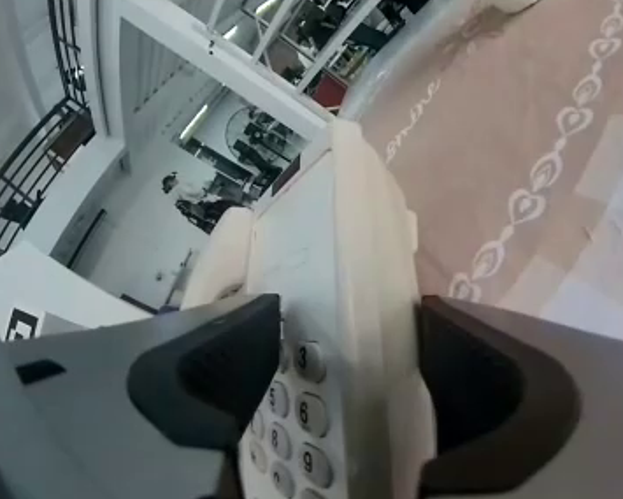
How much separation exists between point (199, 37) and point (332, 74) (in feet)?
3.965

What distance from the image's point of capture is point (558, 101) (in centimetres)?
8.8

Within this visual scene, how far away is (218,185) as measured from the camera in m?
4.855

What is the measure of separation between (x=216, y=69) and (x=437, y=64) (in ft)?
6.774

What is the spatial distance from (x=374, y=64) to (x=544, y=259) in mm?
2248

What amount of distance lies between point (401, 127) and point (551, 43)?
0.154m

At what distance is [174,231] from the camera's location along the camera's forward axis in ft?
14.741

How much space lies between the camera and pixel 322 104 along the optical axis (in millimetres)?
2020

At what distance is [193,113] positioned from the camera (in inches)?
174.09

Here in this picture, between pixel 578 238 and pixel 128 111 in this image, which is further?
pixel 128 111

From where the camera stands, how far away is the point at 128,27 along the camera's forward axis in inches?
62.40

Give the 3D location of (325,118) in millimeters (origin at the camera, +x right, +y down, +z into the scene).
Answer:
(96, -1060, 1983)

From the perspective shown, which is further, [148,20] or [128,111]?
[128,111]

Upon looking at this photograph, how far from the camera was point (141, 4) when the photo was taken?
1285 millimetres

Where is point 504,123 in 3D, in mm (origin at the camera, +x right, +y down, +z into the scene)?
(117, -70, 121)

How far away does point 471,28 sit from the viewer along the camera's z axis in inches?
6.76
